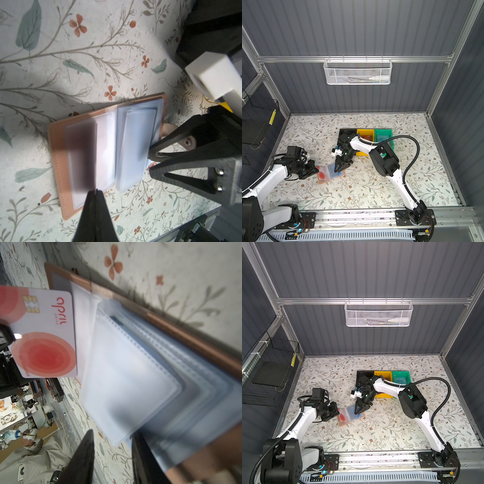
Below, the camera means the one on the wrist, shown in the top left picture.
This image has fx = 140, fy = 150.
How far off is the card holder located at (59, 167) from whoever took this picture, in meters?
About 0.116 meters.
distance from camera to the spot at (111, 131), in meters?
0.151 meters, roughly.
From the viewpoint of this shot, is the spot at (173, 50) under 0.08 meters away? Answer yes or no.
No.
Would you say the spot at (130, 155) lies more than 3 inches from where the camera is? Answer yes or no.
Yes.
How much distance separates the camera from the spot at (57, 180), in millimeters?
About 119 millimeters from the camera.
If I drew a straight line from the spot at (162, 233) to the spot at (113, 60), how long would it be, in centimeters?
Around 40.7 centimeters.
